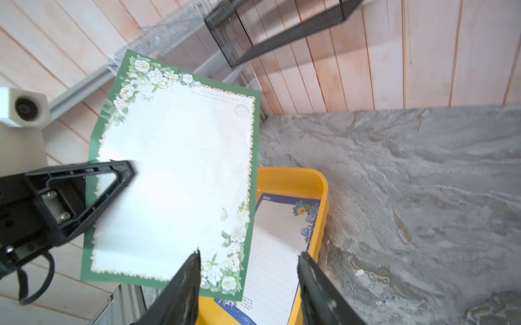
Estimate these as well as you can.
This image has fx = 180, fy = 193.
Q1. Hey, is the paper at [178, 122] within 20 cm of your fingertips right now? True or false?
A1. true

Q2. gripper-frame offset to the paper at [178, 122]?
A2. left 7.8 cm; up 3.5 cm; forward 12.7 cm

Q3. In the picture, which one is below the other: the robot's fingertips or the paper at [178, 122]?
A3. the robot's fingertips

